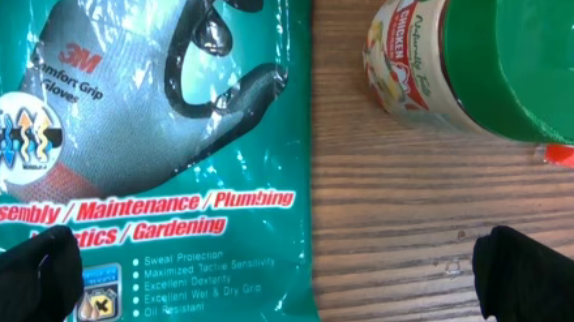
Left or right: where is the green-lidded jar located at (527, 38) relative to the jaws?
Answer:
Right.
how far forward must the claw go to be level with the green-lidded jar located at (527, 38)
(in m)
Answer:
0.042 m.
